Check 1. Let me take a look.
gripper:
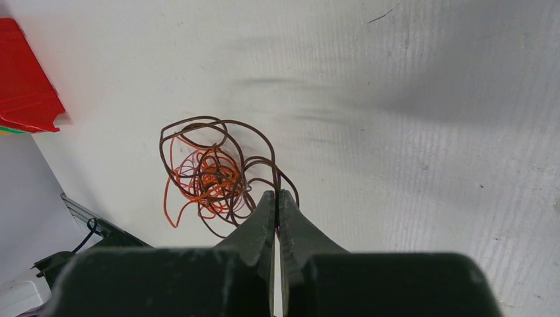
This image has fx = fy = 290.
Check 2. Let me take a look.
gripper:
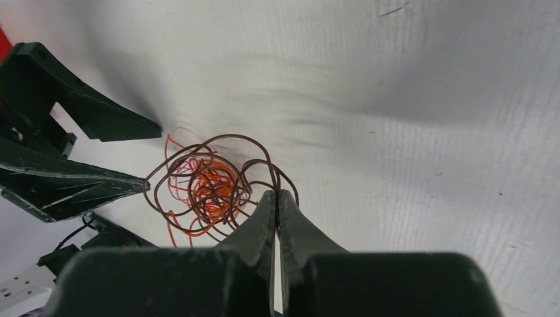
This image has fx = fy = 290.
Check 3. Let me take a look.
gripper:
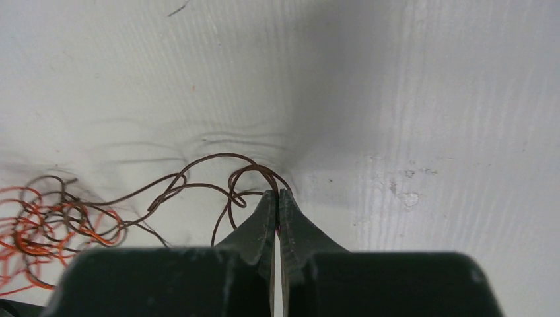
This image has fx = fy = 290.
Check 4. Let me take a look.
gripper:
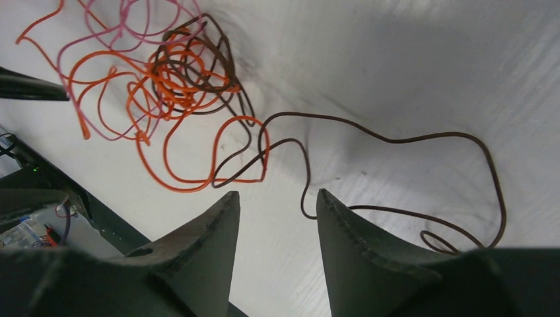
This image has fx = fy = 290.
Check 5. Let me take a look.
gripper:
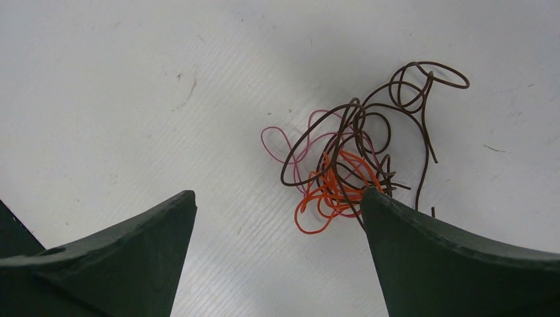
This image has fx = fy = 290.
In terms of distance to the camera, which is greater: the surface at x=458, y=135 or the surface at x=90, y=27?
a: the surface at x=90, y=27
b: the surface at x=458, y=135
a
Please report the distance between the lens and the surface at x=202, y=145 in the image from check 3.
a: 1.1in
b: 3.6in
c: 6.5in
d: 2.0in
c
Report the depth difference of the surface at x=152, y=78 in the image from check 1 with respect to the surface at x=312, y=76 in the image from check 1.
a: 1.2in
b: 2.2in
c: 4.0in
c
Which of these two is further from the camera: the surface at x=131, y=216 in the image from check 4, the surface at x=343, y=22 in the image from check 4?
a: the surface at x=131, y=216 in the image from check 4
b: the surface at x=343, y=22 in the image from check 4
a
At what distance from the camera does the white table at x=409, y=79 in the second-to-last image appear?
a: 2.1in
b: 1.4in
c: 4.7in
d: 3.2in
c
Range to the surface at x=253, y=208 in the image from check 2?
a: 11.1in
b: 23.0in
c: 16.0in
a
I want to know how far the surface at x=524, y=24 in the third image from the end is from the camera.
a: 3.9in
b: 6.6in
a
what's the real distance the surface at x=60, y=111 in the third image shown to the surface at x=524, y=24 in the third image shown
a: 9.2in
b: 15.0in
a
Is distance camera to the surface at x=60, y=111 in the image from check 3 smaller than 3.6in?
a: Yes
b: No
b
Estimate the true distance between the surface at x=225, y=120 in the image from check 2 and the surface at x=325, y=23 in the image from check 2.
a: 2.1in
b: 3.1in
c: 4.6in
c
